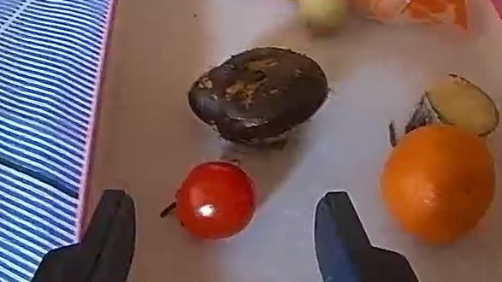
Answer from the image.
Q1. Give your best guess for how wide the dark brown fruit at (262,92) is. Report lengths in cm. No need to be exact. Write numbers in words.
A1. four centimetres

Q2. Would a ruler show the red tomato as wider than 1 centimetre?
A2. yes

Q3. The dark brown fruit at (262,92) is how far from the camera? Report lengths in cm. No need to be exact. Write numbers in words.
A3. eighteen centimetres

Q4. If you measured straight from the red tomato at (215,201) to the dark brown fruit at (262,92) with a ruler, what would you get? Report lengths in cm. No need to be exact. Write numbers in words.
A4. four centimetres

